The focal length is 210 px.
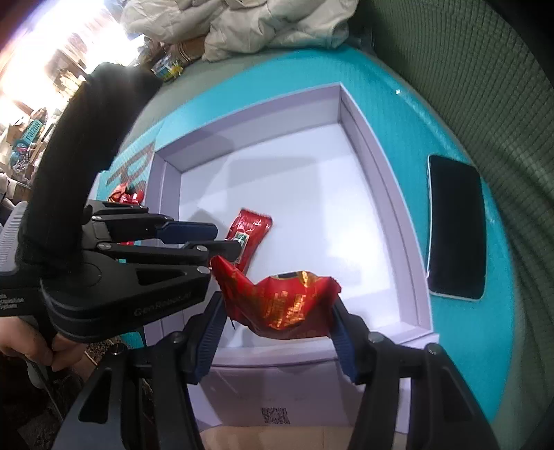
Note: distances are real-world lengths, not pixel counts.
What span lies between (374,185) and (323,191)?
0.157ft

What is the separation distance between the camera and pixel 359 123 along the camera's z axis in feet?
0.507

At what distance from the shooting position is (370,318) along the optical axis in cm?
14.8

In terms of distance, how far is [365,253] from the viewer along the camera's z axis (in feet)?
0.537

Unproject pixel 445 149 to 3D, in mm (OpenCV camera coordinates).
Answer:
(193, -97, 165)

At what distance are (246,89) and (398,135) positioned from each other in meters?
0.246

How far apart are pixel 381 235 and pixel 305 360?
0.116m

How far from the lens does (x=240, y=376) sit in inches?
4.53

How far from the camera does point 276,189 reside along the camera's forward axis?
20.4cm

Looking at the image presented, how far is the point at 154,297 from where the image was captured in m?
0.081

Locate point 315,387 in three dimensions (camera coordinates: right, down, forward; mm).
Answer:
(24, 91, 102)

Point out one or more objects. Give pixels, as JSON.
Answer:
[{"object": "snack", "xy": [284, 305]}]

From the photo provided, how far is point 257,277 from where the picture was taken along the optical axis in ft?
0.607

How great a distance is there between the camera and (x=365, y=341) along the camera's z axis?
0.071 metres

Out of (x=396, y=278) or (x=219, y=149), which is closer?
(x=396, y=278)

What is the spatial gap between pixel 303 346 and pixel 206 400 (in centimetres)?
8.9

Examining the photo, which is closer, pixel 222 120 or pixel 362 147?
pixel 362 147
